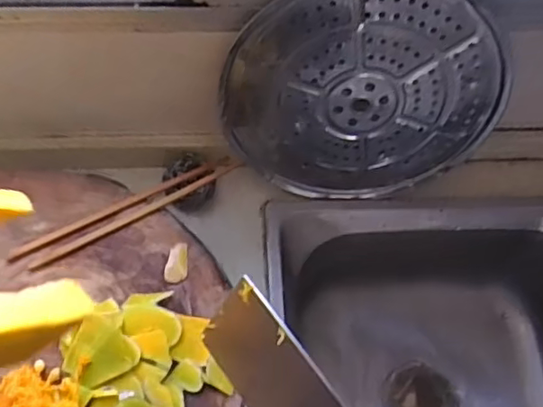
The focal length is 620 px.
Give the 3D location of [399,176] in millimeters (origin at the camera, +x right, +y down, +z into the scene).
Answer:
(149, -32, 728)

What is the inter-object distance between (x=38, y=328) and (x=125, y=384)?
0.526 feet

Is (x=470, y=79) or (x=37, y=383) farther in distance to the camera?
(x=470, y=79)

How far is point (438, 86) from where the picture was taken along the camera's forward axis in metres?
0.62

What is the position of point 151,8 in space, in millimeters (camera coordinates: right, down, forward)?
(-108, -175, 553)

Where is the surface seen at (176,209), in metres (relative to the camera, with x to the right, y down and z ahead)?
(-0.113, 0.007, 0.731)

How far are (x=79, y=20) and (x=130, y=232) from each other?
204 millimetres

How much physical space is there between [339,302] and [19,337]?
52.6 centimetres

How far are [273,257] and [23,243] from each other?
0.879 feet

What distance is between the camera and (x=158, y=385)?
52.7 centimetres

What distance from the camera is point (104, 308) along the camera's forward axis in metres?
0.56

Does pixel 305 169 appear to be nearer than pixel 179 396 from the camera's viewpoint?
No

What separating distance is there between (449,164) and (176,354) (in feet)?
1.22

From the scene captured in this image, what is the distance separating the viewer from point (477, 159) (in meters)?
0.79

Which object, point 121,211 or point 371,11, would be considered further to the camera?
point 121,211

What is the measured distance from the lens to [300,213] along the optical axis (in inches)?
28.27

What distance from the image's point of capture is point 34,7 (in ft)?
1.82

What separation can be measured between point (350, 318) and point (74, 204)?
0.41m

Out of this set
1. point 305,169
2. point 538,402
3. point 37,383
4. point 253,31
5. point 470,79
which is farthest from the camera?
point 538,402

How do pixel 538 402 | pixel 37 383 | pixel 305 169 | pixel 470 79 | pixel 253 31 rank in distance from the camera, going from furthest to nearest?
pixel 538 402 > pixel 305 169 > pixel 470 79 > pixel 253 31 > pixel 37 383

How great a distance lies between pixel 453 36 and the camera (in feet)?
1.90

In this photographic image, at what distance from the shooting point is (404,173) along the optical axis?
2.379ft

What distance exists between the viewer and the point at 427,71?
607 millimetres
